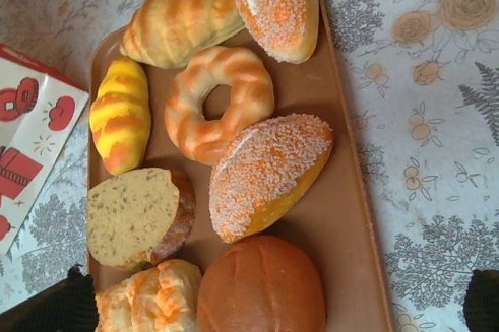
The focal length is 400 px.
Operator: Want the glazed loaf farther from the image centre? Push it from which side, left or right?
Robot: Right
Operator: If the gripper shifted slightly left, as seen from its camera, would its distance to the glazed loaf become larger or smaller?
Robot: Smaller
